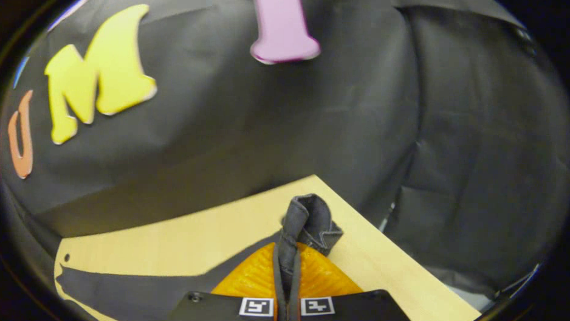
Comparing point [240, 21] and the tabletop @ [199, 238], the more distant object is the tabletop @ [199, 238].
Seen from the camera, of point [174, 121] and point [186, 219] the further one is point [186, 219].
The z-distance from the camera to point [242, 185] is 50.7 centimetres.
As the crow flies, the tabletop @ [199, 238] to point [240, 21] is 56.8 centimetres.
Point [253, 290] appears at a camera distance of 7.5 centimetres.
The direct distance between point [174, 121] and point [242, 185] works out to 25.4 centimetres.
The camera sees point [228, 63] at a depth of 35.2 centimetres.
